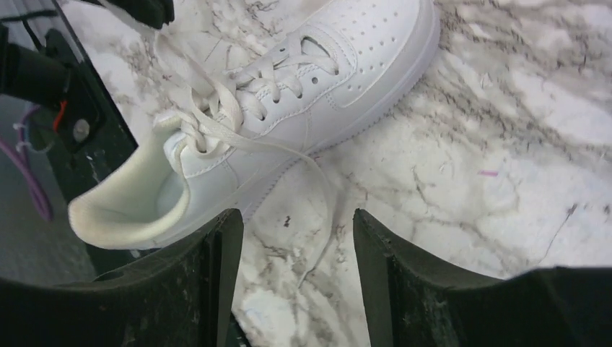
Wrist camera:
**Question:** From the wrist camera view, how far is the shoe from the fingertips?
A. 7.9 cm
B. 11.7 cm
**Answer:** A

